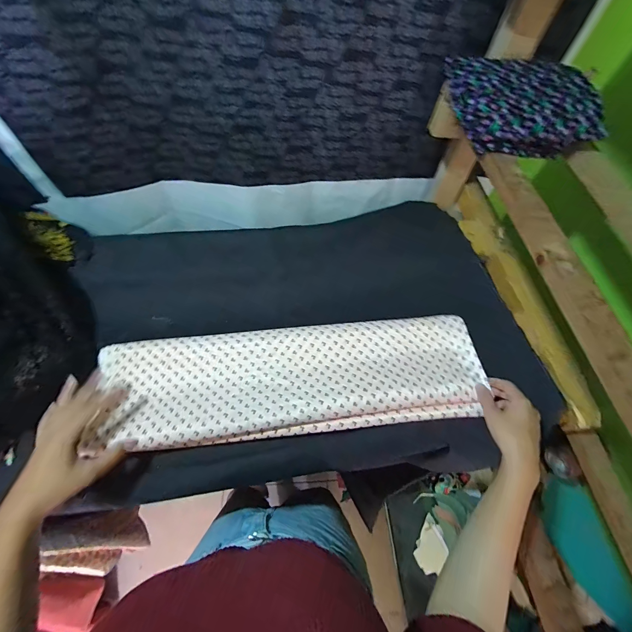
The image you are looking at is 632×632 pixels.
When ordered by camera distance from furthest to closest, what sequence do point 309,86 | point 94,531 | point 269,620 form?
point 94,531 > point 309,86 > point 269,620

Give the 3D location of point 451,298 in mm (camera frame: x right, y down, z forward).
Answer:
(270, -35, 610)

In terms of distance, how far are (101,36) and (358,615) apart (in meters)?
0.849

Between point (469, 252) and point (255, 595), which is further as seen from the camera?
point (469, 252)

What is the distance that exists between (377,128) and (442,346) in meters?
0.484

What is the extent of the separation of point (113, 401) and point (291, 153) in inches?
23.50

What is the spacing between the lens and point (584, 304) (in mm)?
332

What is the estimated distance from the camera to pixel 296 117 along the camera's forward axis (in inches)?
24.31

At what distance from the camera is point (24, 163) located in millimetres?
614

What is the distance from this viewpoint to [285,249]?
2.025 feet

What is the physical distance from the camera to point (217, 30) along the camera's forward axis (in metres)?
0.492

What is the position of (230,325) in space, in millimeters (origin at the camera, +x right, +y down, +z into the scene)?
(-169, 18, 607)

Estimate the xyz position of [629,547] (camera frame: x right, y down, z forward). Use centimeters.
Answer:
(45.4, 33.5, 44.2)

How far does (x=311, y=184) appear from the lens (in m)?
0.816

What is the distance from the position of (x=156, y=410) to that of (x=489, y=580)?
17.84 inches

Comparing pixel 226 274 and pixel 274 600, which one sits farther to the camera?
pixel 226 274

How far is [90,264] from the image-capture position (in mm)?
566

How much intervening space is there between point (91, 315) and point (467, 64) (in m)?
0.740

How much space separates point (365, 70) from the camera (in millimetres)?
569

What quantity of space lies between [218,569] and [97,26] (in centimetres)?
77.2

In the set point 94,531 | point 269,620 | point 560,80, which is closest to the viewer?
point 269,620

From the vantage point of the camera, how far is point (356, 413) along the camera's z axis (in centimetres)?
44.1
